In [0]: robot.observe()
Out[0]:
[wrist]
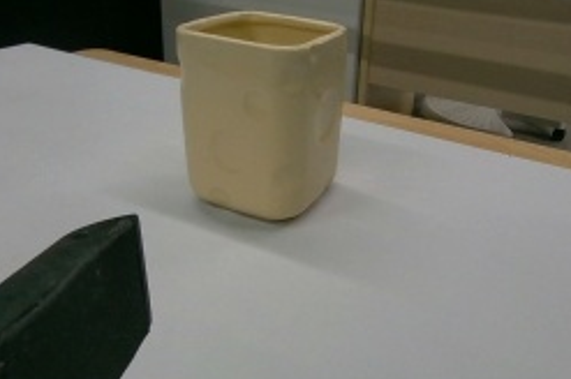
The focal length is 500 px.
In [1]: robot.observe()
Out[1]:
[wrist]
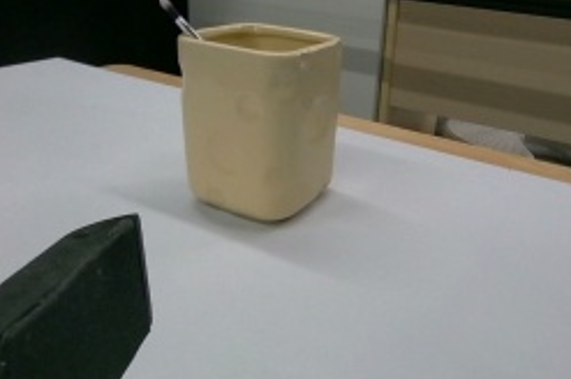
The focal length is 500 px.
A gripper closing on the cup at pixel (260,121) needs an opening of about 0.10 m.
